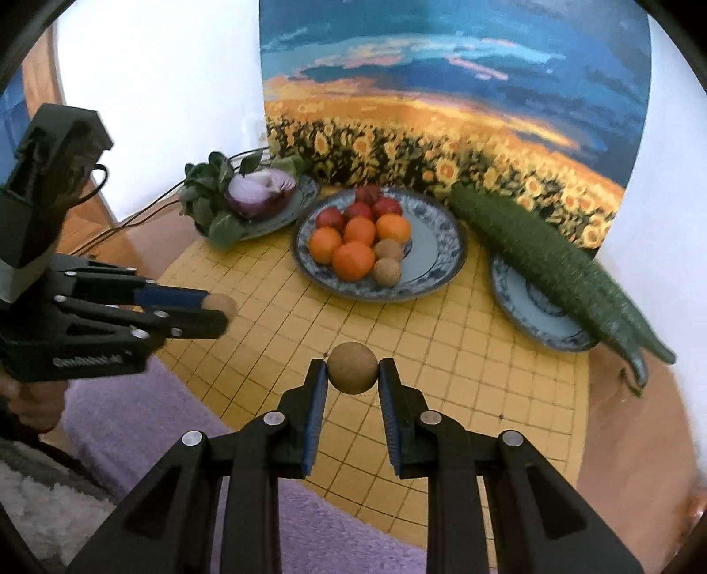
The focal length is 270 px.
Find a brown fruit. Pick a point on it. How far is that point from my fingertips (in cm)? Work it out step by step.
Where the fingertips would meet: pixel (356, 370), depth ≈ 12.9 cm
Brown fruit: pixel (352, 363), depth ≈ 11.2 cm
Ahead = object depth - fingertip depth = 11.2 - 12.9 = -1.7 cm
Right of the fingertips ≈ -0.2 cm
Down from the fingertips ≈ -0.8 cm
Total distance = √(ahead² + right² + down²) = √((-1.7)² + (-0.2)² + (-0.8)²) = 1.9 cm
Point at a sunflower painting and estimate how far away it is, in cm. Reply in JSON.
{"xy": [524, 100], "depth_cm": 18.2}
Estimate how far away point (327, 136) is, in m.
0.320
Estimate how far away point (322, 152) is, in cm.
34.1
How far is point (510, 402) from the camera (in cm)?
17.0
